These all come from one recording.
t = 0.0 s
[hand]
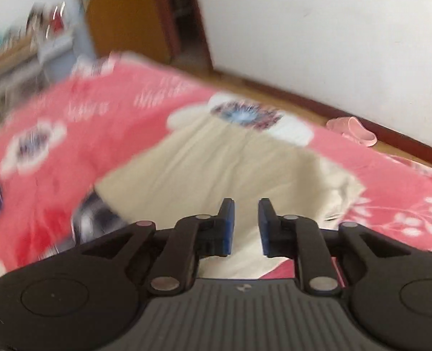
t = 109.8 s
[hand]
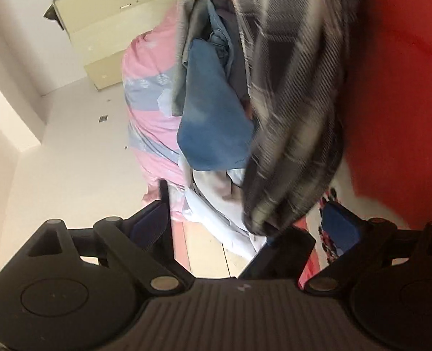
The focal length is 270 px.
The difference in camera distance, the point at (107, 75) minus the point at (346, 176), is two thousand ninety-four millimetres.
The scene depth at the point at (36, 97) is two thousand one hundred ninety-eight millimetres.
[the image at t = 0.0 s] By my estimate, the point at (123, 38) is one thousand seven hundred ninety-one millimetres from the camera.
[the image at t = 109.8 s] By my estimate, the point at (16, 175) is two thousand seventy-seven millimetres from the camera.
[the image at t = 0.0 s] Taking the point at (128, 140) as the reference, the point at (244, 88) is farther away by one thousand one hundred thirty millimetres.
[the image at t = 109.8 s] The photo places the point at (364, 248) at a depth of seventy-one millimetres.
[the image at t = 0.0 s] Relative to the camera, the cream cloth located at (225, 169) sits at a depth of two hundred seventy-five millimetres.
